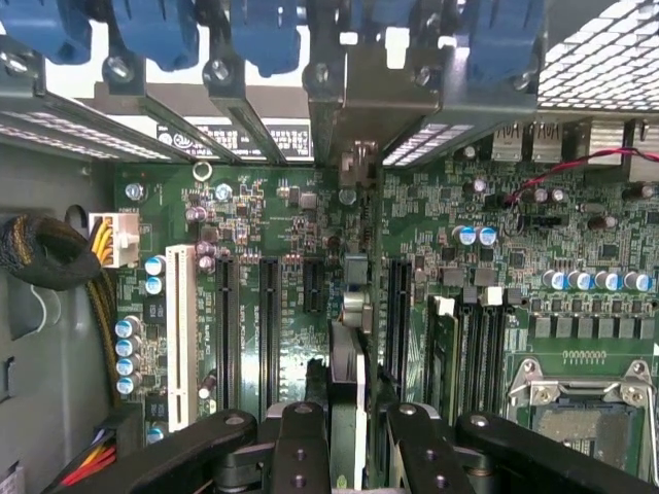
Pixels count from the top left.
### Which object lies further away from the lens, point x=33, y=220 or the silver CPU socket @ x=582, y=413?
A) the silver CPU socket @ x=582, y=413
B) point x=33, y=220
A

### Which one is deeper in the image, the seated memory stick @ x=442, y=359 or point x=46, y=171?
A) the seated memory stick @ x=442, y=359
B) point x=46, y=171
A

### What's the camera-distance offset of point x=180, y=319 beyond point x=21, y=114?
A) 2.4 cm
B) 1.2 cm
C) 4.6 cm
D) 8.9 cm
D

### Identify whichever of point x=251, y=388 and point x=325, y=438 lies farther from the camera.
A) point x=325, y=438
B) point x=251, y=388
B

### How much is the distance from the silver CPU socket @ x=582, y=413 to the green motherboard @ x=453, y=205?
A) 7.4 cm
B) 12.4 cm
B

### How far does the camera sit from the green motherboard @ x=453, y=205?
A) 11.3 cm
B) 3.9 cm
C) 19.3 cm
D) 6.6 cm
C

